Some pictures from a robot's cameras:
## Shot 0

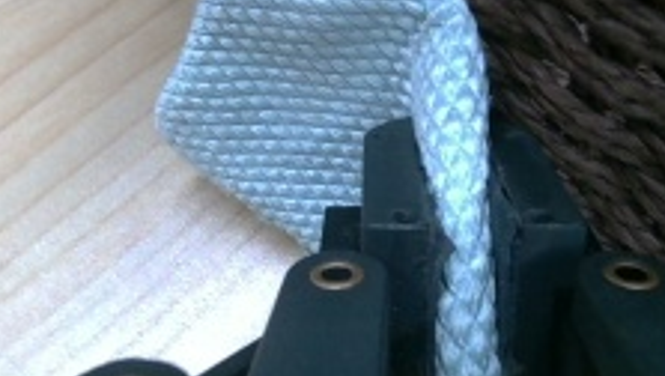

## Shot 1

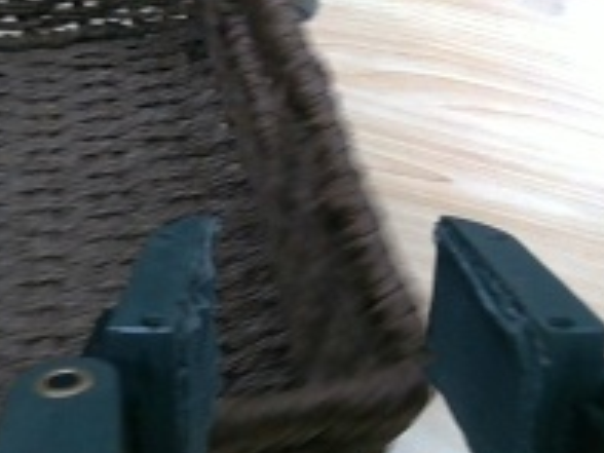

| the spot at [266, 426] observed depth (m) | 0.13 |
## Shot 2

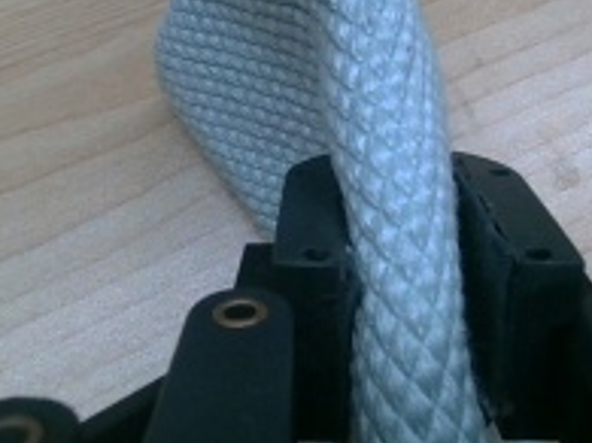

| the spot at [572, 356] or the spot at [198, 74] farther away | spot at [198, 74] |
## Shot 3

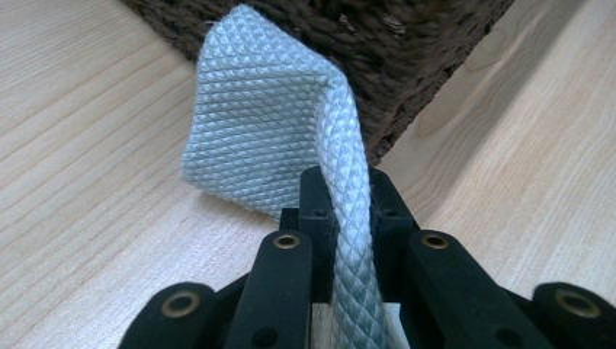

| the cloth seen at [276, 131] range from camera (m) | 0.09 |
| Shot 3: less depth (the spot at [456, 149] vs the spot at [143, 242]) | spot at [143, 242] |
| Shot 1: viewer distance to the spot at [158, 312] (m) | 0.08 |
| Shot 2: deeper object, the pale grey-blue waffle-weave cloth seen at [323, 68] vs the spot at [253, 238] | spot at [253, 238] |
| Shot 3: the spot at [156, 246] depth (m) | 0.12 |
